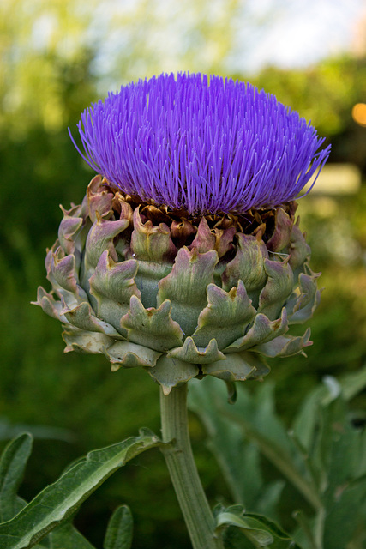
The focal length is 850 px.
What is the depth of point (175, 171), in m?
0.364
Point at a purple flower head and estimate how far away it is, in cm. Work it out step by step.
Pixel: (201, 143)
Opposite edges: (78, 128), (325, 159)
Size in the image = sqrt((325 - 78)**2 + (159 - 128)**2) = 249 px
Real size ~ 10.9 cm
Depth = focal length * real size / size in the image = 850 * 10.9 / 249 = 37.2 cm
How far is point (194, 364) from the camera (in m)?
0.367
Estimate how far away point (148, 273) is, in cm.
37.0
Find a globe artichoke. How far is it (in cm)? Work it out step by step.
Pixel: (188, 231)
Opposite edges: (165, 393), (216, 79)
Size in the image = sqrt((216 - 165)**2 + (393 - 79)**2) = 318 px
Real size ~ 13.9 cm
Depth = focal length * real size / size in the image = 850 * 13.9 / 318 = 37.2 cm
